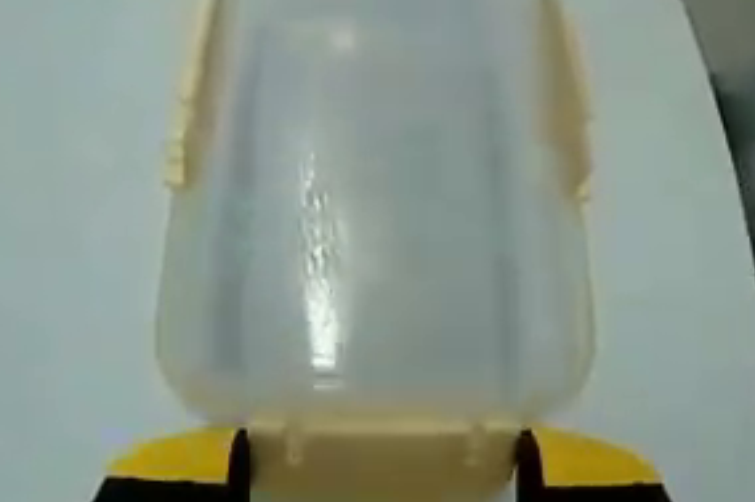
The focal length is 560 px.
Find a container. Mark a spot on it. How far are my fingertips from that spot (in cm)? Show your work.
Where the fingertips would meet: at (377, 387), depth ≈ 12.4 cm
Container: at (378, 304), depth ≈ 18.0 cm
Forward = object depth - fingertip depth = 18.0 - 12.4 = 5.6 cm
Right of the fingertips ≈ -0.1 cm
Down from the fingertips ≈ -0.7 cm
Total distance = √(forward² + right² + down²) = √(5.6² + (-0.1)² + (-0.7)²) = 5.6 cm
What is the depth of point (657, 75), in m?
0.258
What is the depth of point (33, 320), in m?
0.181
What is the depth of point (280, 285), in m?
0.179
